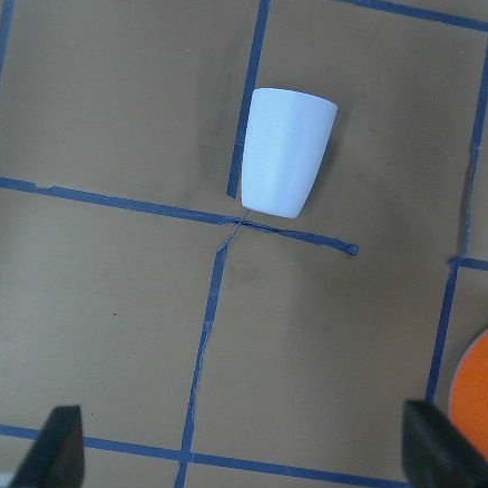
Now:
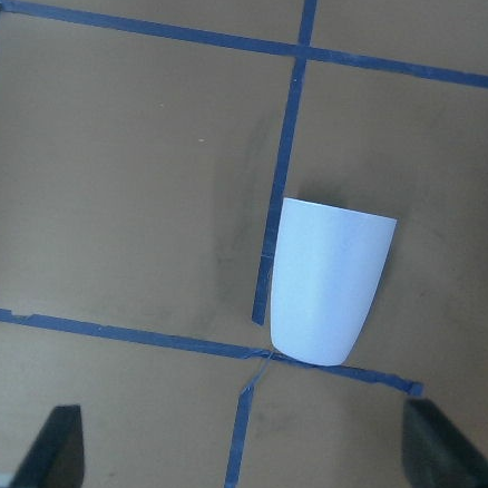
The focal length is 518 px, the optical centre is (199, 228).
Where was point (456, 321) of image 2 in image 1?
[384, 197]
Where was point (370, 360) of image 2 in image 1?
[318, 227]
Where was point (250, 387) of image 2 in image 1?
[224, 246]
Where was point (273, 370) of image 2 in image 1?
[243, 234]
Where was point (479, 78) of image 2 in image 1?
[406, 8]
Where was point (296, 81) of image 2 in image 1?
[264, 6]
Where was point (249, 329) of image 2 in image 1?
[224, 201]
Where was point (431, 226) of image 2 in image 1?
[367, 123]
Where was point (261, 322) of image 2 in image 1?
[234, 196]
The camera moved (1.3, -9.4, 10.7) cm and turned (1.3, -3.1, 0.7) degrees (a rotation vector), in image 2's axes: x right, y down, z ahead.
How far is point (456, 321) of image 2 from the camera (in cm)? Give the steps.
In image 1: (384, 197)
Lens distortion: small
Corrected for the turn = (384, 197) rotated by (-1.3, 3.1, -0.7) degrees = (416, 206)
Shift in y = 206 − 321 = -115 px
Pixels from centre = 206 − 228 = -22 px
Depth = (focal length × move down − pixels from centre × move ahead) ÷ shift = (518 × (-9.4) − (-22) × 10.7) ÷ (-115) = (-4869.2 − (-235.4)) ÷ (-115) = -4633.8 ÷ (-115) = 40.3 cm
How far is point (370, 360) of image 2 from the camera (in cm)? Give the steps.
In image 1: (318, 227)
Lens distortion: small
Corrected for the turn = (318, 227) rotated by (-1.3, 3.1, -0.7) degrees = (348, 237)
Shift in y = 237 − 360 = -123 px
Pixels from centre = 237 − 228 = 9 px
Depth = (focal length × move down − pixels from centre × move ahead) ÷ shift = (518 × (-9.4) − 9 × 10.7) ÷ (-123) = (-4869.2 − 96.3) ÷ (-123) = -4965.5 ÷ (-123) = 40.4 cm
